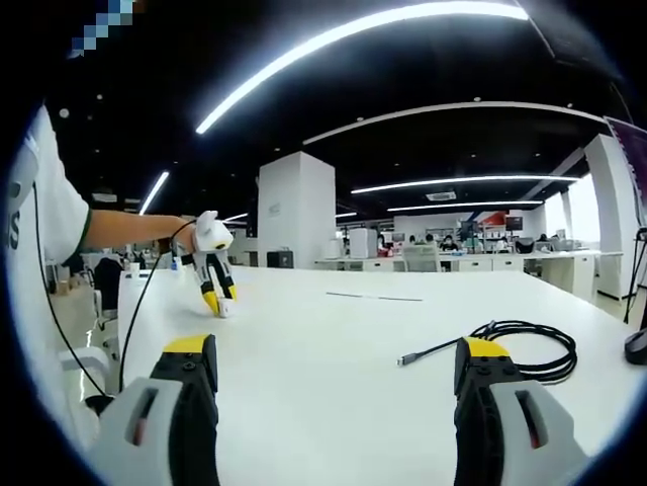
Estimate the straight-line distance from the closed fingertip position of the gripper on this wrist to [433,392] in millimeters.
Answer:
117

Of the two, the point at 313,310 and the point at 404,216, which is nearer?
the point at 313,310

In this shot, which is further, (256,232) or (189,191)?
(189,191)

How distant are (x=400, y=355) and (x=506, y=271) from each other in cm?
98.8

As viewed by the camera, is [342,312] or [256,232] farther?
[256,232]

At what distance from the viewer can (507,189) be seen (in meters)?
4.380

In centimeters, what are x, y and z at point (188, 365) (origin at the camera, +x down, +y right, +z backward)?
(5.4, -6.8, -7.1)

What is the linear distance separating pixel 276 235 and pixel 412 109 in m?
2.923

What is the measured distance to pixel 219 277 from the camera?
1.411 ft

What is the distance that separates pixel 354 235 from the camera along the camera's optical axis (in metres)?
2.890

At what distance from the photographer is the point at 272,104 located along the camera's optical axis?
2.291 meters

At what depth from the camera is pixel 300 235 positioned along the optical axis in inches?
132.28

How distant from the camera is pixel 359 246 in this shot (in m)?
2.847

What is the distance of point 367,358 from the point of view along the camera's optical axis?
239 millimetres

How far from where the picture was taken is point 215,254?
42.2cm

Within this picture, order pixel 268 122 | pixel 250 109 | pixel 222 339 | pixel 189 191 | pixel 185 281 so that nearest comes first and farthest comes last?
pixel 222 339, pixel 185 281, pixel 250 109, pixel 268 122, pixel 189 191

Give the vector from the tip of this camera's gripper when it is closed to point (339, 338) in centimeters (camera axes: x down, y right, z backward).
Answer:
(8.6, -0.5, -18.3)

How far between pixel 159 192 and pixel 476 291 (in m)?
6.438

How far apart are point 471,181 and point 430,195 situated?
1236 mm

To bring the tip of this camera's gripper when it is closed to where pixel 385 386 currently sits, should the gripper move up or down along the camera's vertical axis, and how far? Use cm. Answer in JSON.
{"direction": "down", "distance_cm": 8.3}

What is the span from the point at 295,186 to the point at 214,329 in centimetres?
335.7

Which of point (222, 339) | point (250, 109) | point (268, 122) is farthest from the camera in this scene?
point (268, 122)

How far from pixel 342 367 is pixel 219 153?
13.605ft

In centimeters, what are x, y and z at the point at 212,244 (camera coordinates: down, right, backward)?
(-0.6, -24.4, -37.7)

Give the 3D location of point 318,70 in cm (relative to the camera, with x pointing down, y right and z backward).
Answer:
(-196.3, -17.8, -175.9)

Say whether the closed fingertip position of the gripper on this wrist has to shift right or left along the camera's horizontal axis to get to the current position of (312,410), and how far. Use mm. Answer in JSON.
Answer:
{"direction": "left", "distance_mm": 30}

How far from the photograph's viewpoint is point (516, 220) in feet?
12.425
